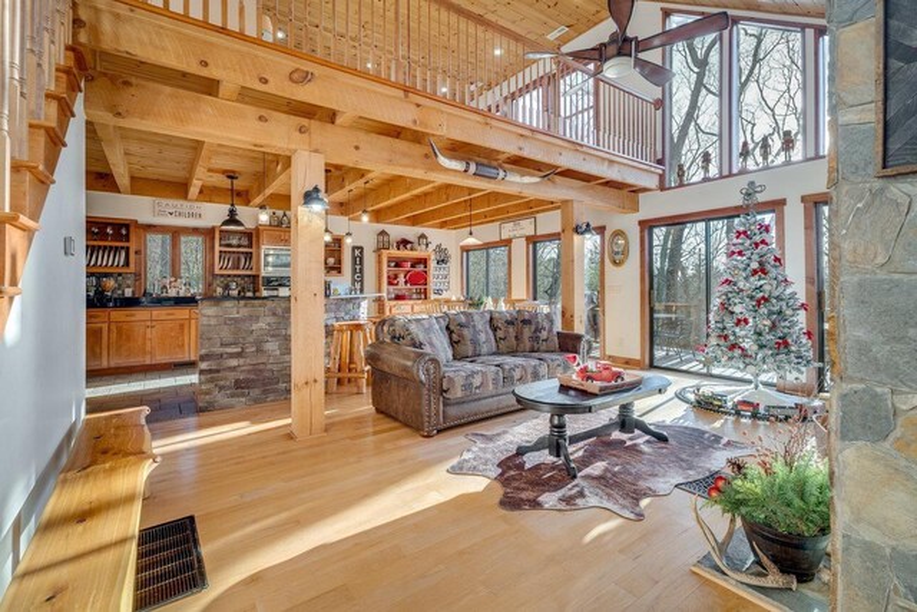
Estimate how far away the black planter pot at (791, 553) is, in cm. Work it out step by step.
Opposite edges: (742, 525), (829, 540)
True size ≈ 35.8 cm
Size in the image = √((829 − 742)² + (540 − 525)²) = 88 px
Focal length ≈ 440 px
Depth = focal length × true size / size in the image = 440 × 35.8 / 88 = 179.0 cm
